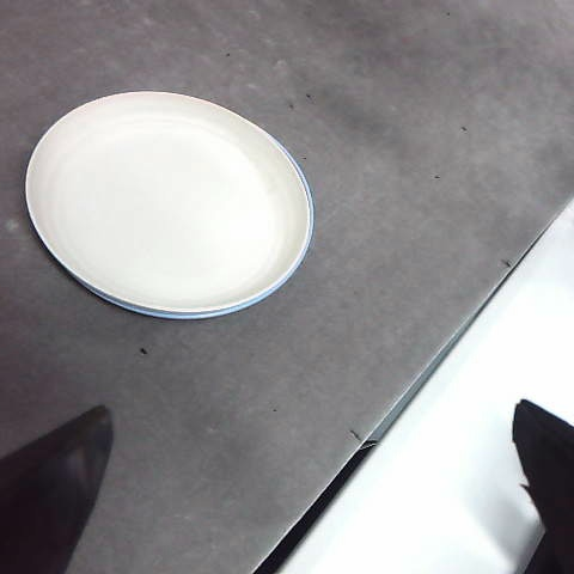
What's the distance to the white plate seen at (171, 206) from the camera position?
16.9 in from the camera.

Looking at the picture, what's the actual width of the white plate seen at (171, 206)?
Roughly 8.4 in.

